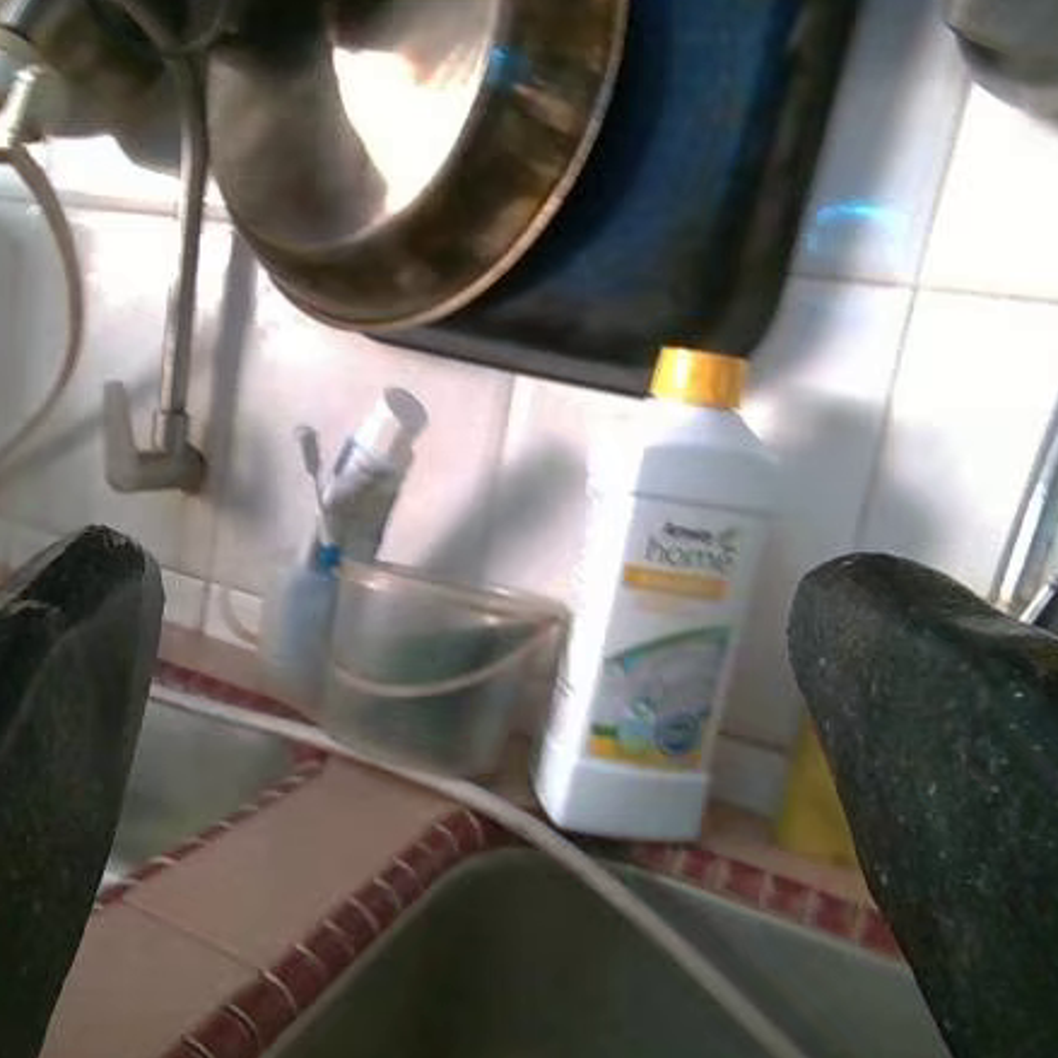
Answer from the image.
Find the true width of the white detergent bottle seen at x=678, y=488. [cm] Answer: 7.8
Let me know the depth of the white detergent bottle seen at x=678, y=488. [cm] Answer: 42.3
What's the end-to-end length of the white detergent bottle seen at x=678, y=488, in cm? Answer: 22.5
